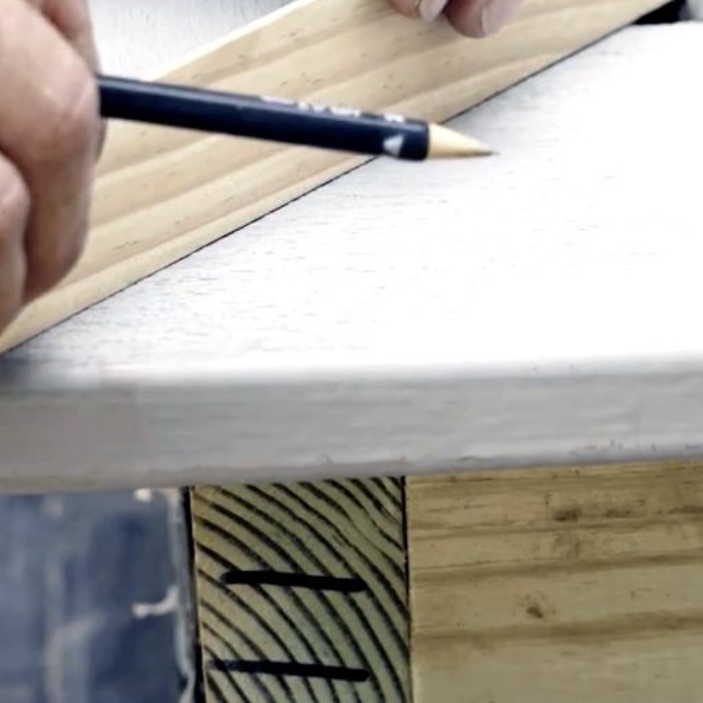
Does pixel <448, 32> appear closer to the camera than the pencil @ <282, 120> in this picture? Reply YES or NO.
NO

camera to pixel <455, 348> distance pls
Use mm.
473

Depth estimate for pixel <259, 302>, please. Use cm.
49.0

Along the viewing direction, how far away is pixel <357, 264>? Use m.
0.500

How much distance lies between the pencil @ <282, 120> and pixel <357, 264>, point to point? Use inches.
2.8

